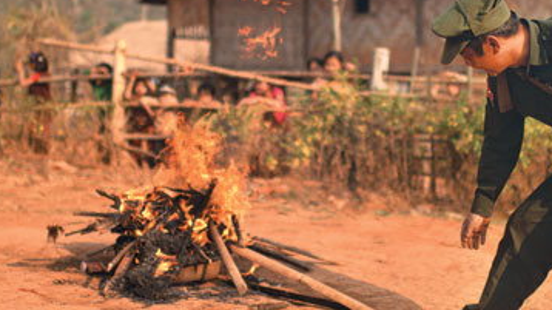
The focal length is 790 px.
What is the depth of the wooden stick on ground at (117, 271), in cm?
478.9
